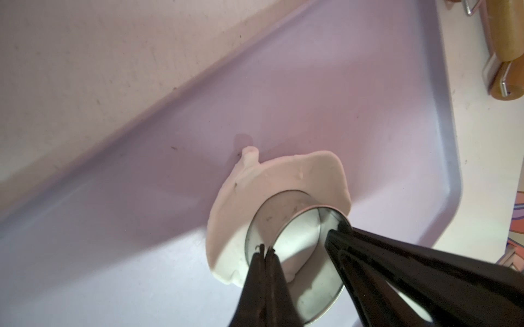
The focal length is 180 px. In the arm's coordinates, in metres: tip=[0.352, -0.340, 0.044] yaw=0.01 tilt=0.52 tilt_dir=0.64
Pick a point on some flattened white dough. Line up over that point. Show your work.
Flattened white dough: at (283, 175)
Spot straight below the gripper: (250, 245)
Gap right in the image: about 0.022 m
Gap up in the image: about 0.038 m
Image right, in the arm's axes = (cos(yaw), sin(yaw)) = (cos(0.01), sin(0.01)) = (1.000, 0.010)
Image up, in the arm's axes = (-sin(yaw), cos(yaw)) = (-0.010, 1.000)
Move = gap right * image right + gap up * image up = 0.022 * (1.000, 0.010) + 0.038 * (-0.010, 1.000) = (0.022, 0.038) m
Target = tip + move = (0.352, -0.340) + (0.022, 0.038) = (0.374, -0.302) m
Distance to move = sqrt(0.022^2 + 0.038^2) = 0.044 m
Lined up before moving (within 0.02 m)? 0.044 >= 0.02, so no
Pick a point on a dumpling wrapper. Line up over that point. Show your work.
Dumpling wrapper: at (295, 246)
Spot straight below the gripper: (250, 245)
Gap right in the image: about 0.032 m
Gap up in the image: about -0.010 m
Image right, in the arm's axes = (cos(yaw), sin(yaw)) = (cos(0.01), sin(0.01)) = (1.000, 0.010)
Image up, in the arm's axes = (-sin(yaw), cos(yaw)) = (-0.010, 1.000)
Move = gap right * image right + gap up * image up = 0.032 * (1.000, 0.010) + (-0.010) * (-0.010, 1.000) = (0.032, -0.010) m
Target = tip + move = (0.352, -0.340) + (0.032, -0.010) = (0.384, -0.350) m
Distance to move = sqrt(0.032^2 + (-0.010)^2) = 0.034 m
Lined up before moving (within 0.02 m)? 0.034 >= 0.02, so no
